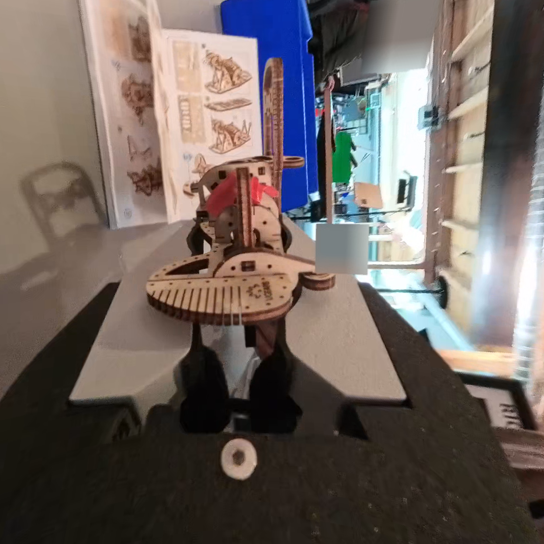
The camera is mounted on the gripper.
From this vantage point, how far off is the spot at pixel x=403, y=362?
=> 7.5 centimetres.
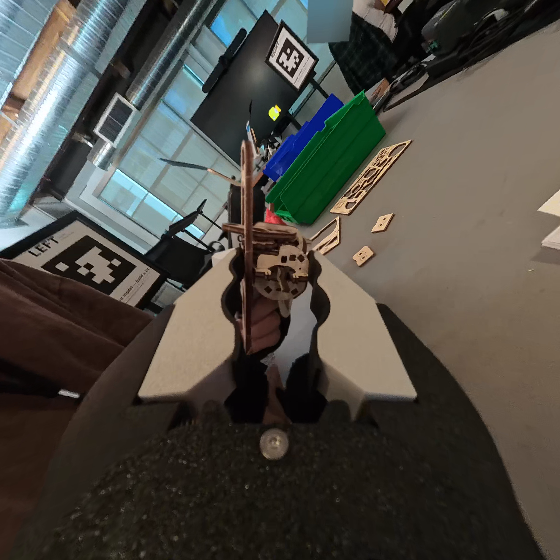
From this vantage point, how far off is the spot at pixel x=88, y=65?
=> 251.4 centimetres.
